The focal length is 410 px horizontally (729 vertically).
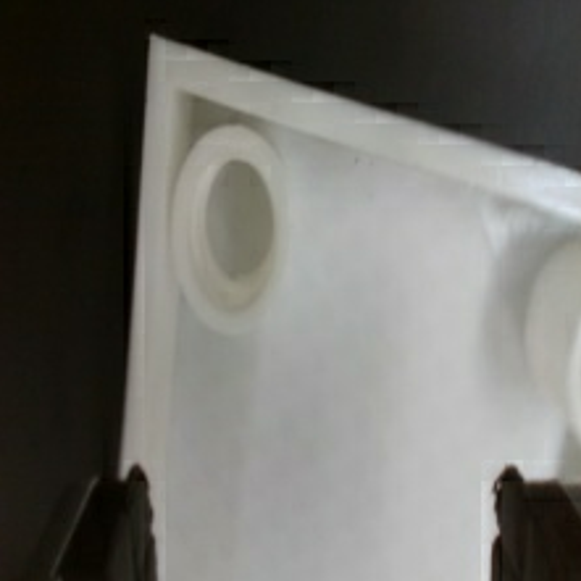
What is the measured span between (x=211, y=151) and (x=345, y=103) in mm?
45

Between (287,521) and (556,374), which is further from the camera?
(287,521)

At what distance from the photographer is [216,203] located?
0.145 m

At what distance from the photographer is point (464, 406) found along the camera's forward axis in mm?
149

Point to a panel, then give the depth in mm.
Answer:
(366, 327), 147 mm

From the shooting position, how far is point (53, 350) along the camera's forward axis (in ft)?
0.499

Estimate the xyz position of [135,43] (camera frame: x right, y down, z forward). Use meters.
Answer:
(-0.052, -0.046, 0.139)

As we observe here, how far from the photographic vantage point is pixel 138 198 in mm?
145

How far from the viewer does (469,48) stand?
0.136 metres

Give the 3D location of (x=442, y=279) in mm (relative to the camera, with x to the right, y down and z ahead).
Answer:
(53, -2, 144)

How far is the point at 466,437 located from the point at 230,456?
8.6cm

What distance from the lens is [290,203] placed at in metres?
0.144

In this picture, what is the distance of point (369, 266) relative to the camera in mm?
145

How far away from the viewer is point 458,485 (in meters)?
0.152

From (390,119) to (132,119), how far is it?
8.7cm

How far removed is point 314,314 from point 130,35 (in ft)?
0.267
